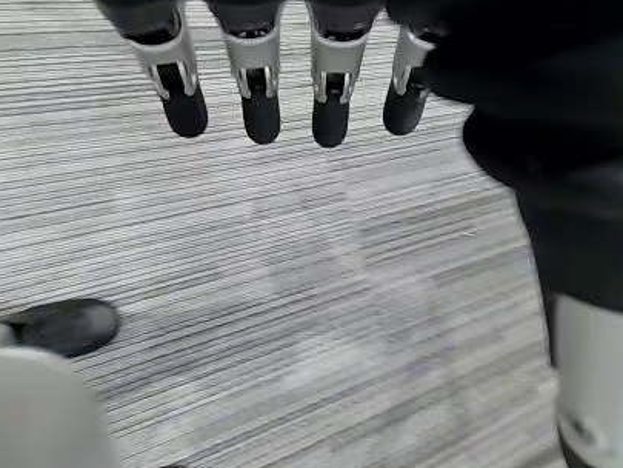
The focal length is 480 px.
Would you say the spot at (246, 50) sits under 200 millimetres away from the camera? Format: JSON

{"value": true}

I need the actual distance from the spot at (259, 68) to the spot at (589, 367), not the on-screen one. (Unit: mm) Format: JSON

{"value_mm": 130}

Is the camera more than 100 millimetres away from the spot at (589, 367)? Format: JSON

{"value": false}

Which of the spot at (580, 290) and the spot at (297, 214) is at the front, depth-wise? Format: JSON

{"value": "spot at (580, 290)"}

